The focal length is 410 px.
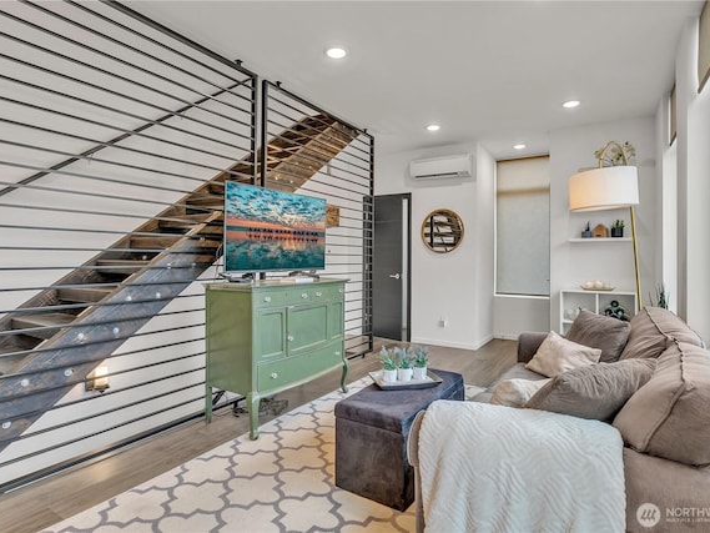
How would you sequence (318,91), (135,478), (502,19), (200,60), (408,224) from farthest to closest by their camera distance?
(408,224), (318,91), (200,60), (502,19), (135,478)

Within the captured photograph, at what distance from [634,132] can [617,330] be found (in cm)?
300

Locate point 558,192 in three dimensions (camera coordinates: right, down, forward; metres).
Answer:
(2.39, -0.86, 4.88)

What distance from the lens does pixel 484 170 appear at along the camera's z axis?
553cm

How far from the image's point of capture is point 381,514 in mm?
1855

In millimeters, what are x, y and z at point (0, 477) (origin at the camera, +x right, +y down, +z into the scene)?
(-2402, 1429, 2781)

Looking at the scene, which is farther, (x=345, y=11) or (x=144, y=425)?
(x=144, y=425)

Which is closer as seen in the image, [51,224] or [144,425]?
[51,224]

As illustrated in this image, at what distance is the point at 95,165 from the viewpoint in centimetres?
303

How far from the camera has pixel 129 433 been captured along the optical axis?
3438mm

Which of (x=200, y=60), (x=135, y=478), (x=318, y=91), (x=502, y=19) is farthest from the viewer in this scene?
(x=318, y=91)

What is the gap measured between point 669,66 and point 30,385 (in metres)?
4.82

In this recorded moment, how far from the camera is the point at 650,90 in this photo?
371 centimetres

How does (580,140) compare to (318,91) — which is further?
(580,140)

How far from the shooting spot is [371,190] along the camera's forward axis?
4881 mm

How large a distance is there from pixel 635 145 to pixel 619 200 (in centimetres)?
187

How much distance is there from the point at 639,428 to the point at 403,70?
2982 mm

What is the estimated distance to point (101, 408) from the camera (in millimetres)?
3290

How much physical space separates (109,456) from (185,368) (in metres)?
1.28

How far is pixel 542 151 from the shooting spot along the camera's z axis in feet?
18.2

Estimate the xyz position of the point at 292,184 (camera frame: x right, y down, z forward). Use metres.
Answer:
(-0.62, -0.82, 4.09)

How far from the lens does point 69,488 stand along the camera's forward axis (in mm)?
2105

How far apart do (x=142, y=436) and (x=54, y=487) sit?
0.54m
